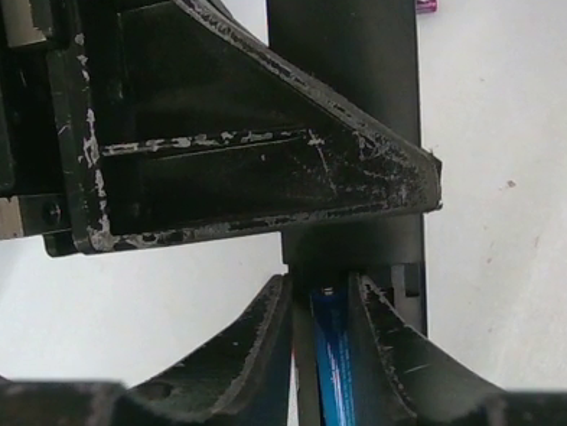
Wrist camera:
Estimate the camera's range to the surface at [537, 120]. Answer in centimeters.
~33.6 centimeters
Estimate the camera's range to the surface at [502, 338]. Answer in centimeters.
~32.1 centimeters
Estimate the camera's range to the surface at [266, 197]. Answer in centimeters.
~14.6 centimeters
